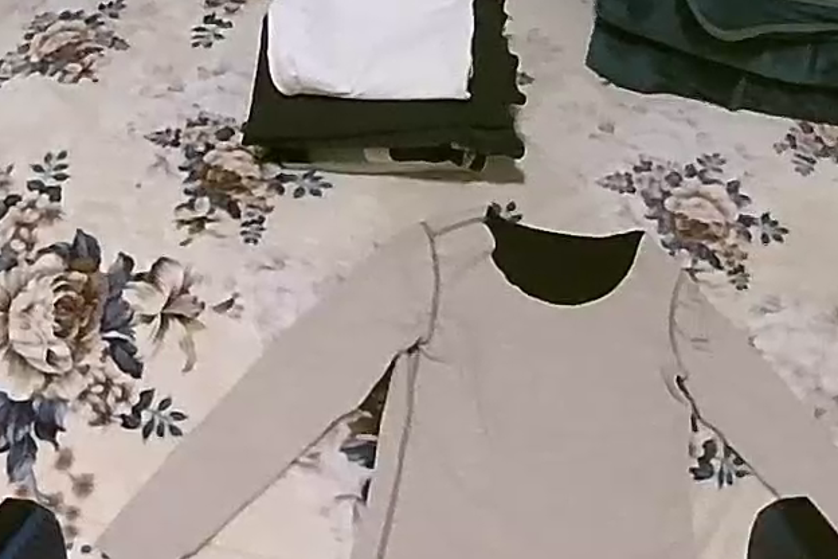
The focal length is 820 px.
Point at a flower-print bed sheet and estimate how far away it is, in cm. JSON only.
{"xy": [51, 255], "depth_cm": 91.1}
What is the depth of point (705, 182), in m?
1.010
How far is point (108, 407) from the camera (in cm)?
79.6
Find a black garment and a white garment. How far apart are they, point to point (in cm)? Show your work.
Black garment: at (290, 129), depth ≈ 91.5 cm
White garment: at (357, 31), depth ≈ 89.6 cm
Gap in the image plane ≈ 13.3 cm
Depth gap = 91.5 - 89.6 = 1.9 cm
Distance = sqrt(gap in the image plane^2 + depth gap^2) = sqrt(13.3^2 + 1.9^2) = 13.4 cm
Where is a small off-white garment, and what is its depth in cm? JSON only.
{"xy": [521, 540], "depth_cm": 73.2}
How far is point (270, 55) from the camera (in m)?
0.898
